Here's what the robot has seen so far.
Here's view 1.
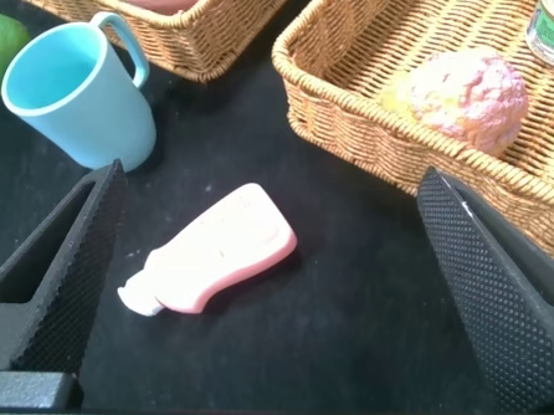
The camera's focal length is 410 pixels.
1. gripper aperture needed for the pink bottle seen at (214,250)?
4.7 centimetres
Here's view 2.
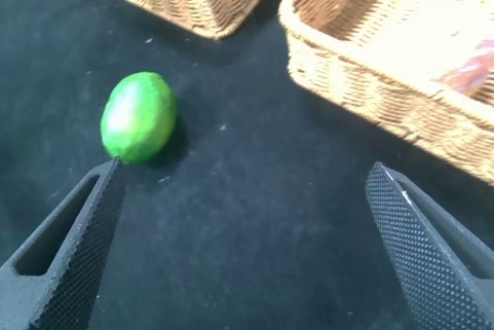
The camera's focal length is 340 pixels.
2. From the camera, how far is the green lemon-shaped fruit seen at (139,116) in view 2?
27.7 centimetres
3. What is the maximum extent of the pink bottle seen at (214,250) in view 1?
11.2 centimetres
